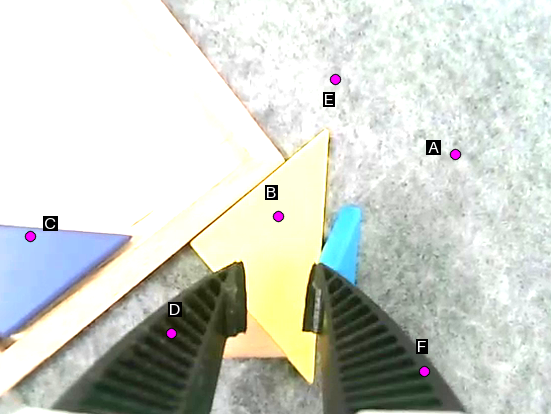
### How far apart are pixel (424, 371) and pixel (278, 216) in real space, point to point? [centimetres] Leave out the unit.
9.2

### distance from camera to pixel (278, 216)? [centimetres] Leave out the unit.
17.2

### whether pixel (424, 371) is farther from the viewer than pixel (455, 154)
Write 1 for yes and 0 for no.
0

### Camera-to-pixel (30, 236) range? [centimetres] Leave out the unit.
14.6

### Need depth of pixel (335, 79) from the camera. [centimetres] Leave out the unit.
19.4

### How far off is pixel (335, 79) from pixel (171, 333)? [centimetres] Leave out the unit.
13.4

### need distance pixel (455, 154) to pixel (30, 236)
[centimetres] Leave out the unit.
17.3

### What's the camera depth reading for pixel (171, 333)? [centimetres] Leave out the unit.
9.9

